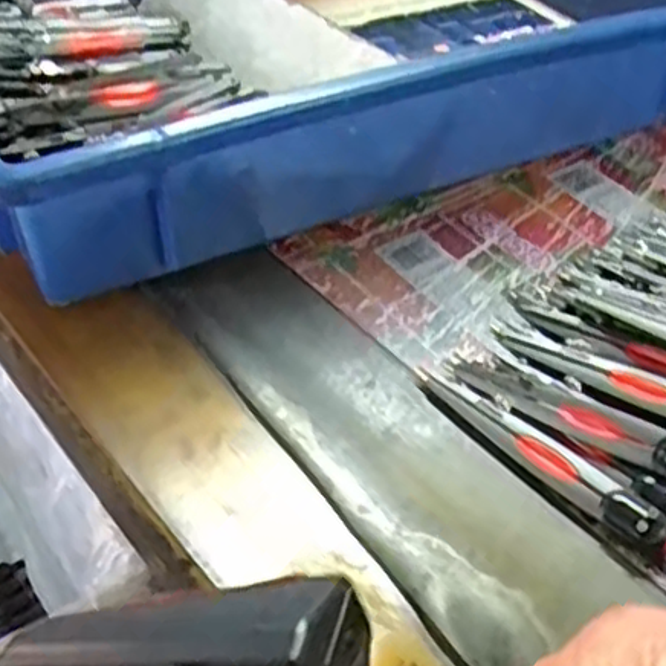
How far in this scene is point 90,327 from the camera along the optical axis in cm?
38.5

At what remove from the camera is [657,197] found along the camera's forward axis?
0.466 m

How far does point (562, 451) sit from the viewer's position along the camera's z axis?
0.325 metres

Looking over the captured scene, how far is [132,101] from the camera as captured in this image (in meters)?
0.413

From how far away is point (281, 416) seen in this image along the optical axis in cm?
34.5

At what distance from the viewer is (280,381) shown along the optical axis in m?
0.362

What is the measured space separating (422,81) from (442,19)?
0.238 meters

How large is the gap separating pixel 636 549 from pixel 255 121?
0.220 meters

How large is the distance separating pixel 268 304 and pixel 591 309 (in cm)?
13.8

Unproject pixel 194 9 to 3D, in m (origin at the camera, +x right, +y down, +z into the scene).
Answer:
(-0.084, -0.196, 0.564)

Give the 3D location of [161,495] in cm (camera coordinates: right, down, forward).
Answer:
(-6.0, 5.7, 32.4)

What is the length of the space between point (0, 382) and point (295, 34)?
0.259m

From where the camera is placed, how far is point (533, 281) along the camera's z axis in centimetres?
41.1

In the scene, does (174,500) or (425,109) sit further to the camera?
(425,109)

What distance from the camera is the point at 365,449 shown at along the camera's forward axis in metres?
0.336

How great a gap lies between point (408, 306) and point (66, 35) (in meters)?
0.215

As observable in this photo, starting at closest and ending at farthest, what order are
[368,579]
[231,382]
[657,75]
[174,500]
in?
[368,579] < [174,500] < [231,382] < [657,75]

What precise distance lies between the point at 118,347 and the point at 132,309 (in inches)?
0.88

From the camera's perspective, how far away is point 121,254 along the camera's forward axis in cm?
38.7

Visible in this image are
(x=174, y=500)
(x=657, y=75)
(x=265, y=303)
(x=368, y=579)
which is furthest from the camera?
(x=657, y=75)

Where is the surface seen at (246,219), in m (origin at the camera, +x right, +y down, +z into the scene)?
(-0.039, -0.051, 0.415)

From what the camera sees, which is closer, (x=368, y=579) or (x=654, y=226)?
(x=368, y=579)

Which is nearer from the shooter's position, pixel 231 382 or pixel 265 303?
pixel 231 382
